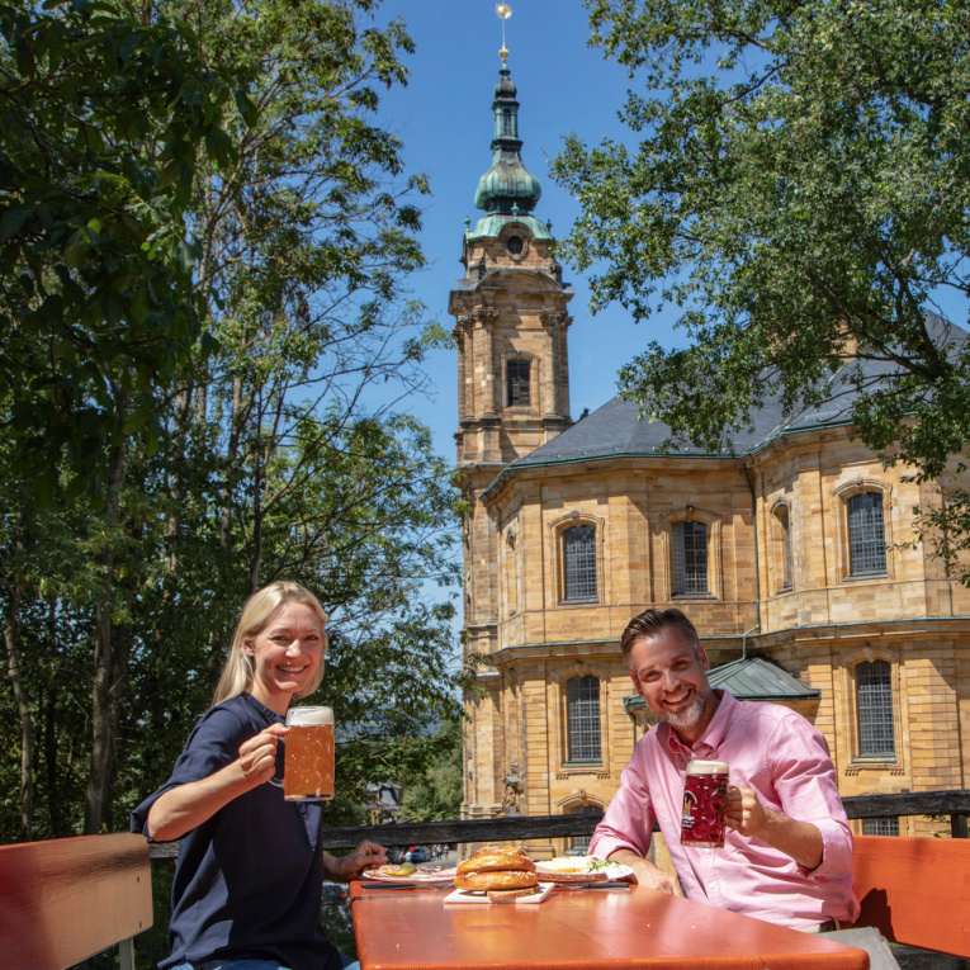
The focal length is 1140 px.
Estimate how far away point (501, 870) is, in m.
3.271
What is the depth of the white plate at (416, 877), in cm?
367.0
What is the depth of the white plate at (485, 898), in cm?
313.3
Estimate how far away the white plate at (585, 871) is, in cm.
355.1
